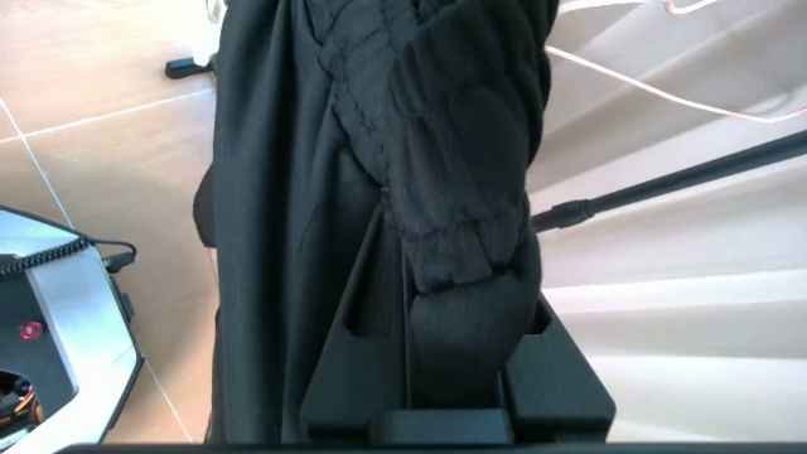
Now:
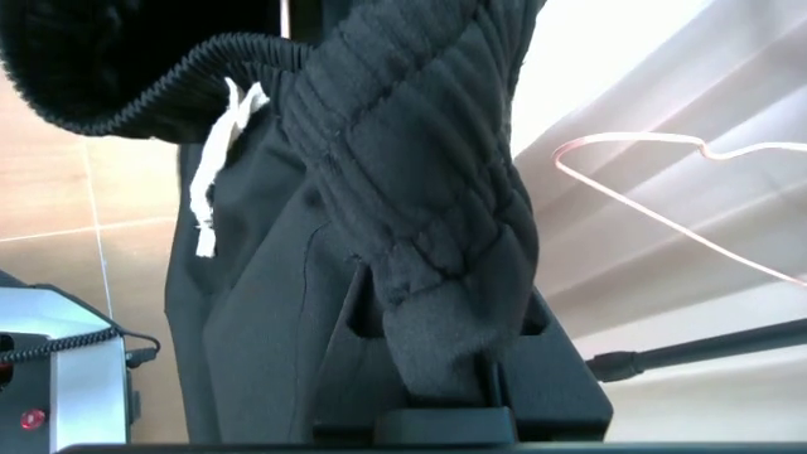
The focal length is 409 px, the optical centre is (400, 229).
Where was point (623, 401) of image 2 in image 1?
[574, 242]
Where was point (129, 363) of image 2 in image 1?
[109, 269]
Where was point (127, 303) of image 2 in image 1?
[86, 212]
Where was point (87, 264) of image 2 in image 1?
[23, 177]
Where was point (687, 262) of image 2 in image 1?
[637, 110]
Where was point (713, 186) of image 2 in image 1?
[667, 29]
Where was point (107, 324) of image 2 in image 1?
[75, 236]
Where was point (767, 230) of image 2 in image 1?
[712, 71]
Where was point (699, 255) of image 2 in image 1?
[648, 102]
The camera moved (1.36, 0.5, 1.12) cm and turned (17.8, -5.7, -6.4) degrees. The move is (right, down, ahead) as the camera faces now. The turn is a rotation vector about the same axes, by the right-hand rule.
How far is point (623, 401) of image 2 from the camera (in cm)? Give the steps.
Same point in image 1: (574, 242)
Lens distortion: small
With the camera's turn undone = (574, 242) rotated by (-17.8, 5.7, 6.4) degrees = (629, 404)
Shift in x = 629 − 623 = 6 px, too small to triangulate
Depth ≈ 75.5 cm
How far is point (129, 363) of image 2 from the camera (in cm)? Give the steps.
Same point in image 1: (109, 269)
Lens distortion: small
With the camera's turn undone = (109, 269) rotated by (-17.8, 5.7, 6.4) degrees = (140, 366)
Shift in x = 140 − 129 = 11 px
Pixels from centre = 140 − 400 = -260 px
Depth = (focal length × move right − pixels from centre × move ahead) / shift = (409 × 1.36 − (-260) × 1.12) / 11 = (556.24 − (-291.2)) / 11 = 847.44 / 11 = 77.0 cm
